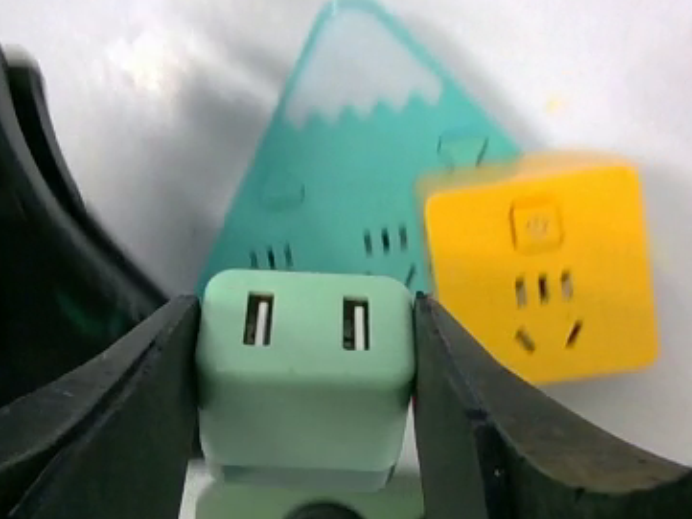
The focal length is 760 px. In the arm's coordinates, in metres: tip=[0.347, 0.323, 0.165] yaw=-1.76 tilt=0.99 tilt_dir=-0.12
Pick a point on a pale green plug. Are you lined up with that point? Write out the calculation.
Pale green plug: at (305, 353)
Spot straight below the gripper: (304, 317)
Gap right in the image ≈ 0.002 m
Gap up in the image ≈ -0.006 m
Image right, in the arm's axes = (cos(yaw), sin(yaw)) = (cos(-1.76), sin(-1.76)) = (-0.188, -0.982)
Image up, in the arm's axes = (-sin(yaw), cos(yaw)) = (0.982, -0.188)
Move = gap right × image right + gap up × image up = 0.002 × (-0.188, -0.982) + (-0.006) × (0.982, -0.188) = (-0.006, -0.001) m
New position = tip + move = (0.347, 0.323) + (-0.006, -0.001) = (0.341, 0.322) m
Length of the move = √((-0.006)² + (-0.001)²) = 0.006 m
Lined up (within 0.02 m)? 0.006 < 0.02, so yes
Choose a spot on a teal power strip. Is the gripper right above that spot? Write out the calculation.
Teal power strip: at (374, 117)
Spot straight below the gripper: (304, 317)
Gap right in the image ≈ 0.006 m
Gap up in the image ≈ 0.068 m
Image right, in the arm's axes = (cos(yaw), sin(yaw)) = (cos(-1.76), sin(-1.76)) = (-0.188, -0.982)
Image up, in the arm's axes = (-sin(yaw), cos(yaw)) = (0.982, -0.188)
Move = gap right × image right + gap up × image up = 0.006 × (-0.188, -0.982) + 0.068 × (0.982, -0.188) = (0.066, -0.019) m
New position = tip + move = (0.347, 0.323) + (0.066, -0.019) = (0.413, 0.304) m
Length of the move = √(0.066² + (-0.019)²) = 0.069 m
Lined up (within 0.02 m)? 0.069 ≥ 0.02, so no
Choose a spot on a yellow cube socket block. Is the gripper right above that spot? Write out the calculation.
Yellow cube socket block: at (535, 238)
Spot straight below the gripper: (304, 317)
Gap right in the image ≈ 0.053 m
Gap up in the image ≈ 0.020 m
Image right, in the arm's axes = (cos(yaw), sin(yaw)) = (cos(-1.76), sin(-1.76)) = (-0.188, -0.982)
Image up, in the arm's axes = (-sin(yaw), cos(yaw)) = (0.982, -0.188)
Move = gap right × image right + gap up × image up = 0.053 × (-0.188, -0.982) + 0.020 × (0.982, -0.188) = (0.010, -0.056) m
New position = tip + move = (0.347, 0.323) + (0.010, -0.056) = (0.357, 0.267) m
Length of the move = √(0.010² + (-0.056)²) = 0.057 m
Lined up (within 0.02 m)? 0.057 ≥ 0.02, so no
